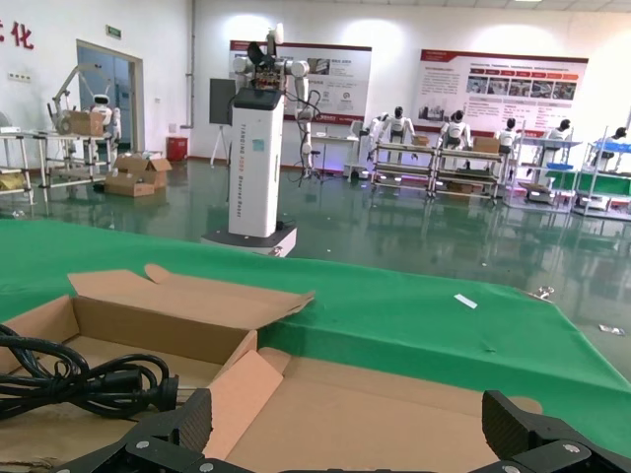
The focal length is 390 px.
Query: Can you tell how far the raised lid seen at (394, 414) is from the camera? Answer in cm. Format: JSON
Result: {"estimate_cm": 39.2}
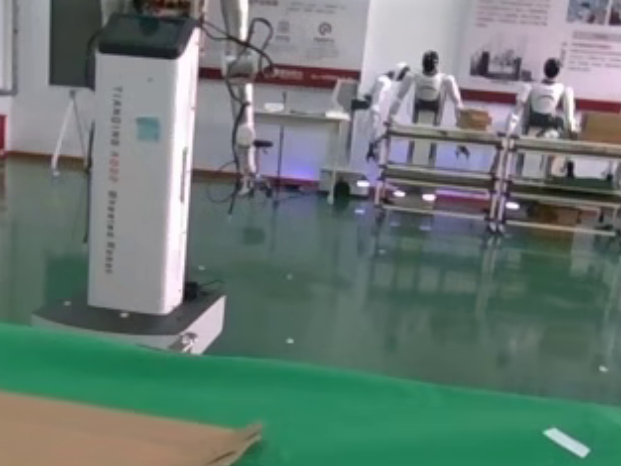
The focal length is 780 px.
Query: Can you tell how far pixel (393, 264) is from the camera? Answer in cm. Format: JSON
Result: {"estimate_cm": 471.4}
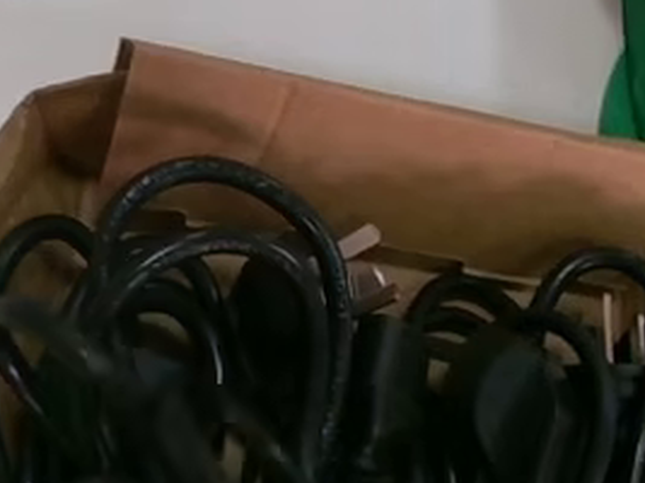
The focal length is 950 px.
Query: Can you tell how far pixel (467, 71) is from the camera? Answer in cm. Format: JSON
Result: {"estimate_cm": 33.8}
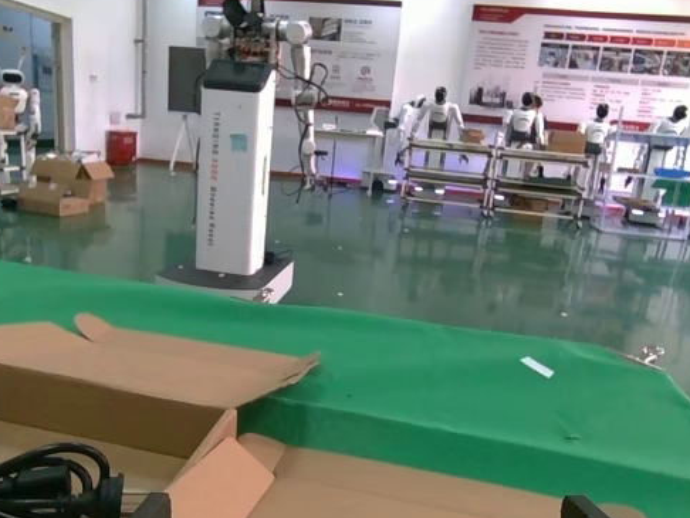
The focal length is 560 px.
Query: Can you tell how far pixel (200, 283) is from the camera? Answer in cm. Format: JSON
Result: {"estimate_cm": 252.1}
